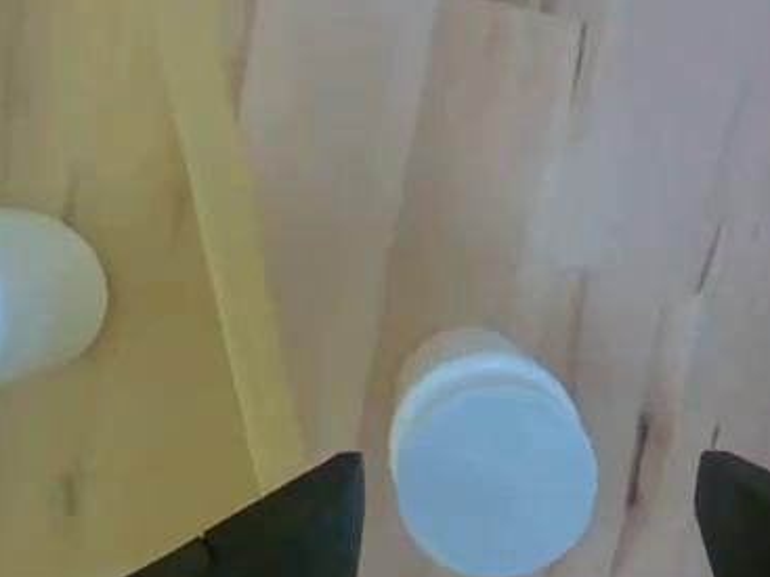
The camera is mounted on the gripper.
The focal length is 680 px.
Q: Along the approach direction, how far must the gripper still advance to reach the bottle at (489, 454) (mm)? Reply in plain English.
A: The forward offset of the bottle at (489, 454) from the gripper's fingertips along the gripper's pointing direction is 8 mm.
